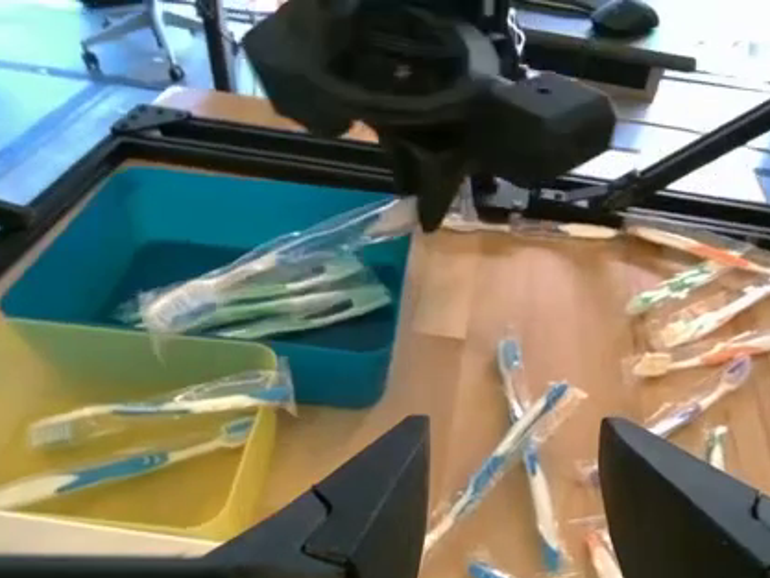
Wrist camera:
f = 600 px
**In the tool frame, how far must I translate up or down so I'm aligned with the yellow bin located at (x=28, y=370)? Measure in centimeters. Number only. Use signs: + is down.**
9.6

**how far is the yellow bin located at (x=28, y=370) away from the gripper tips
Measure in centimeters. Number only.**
40.0

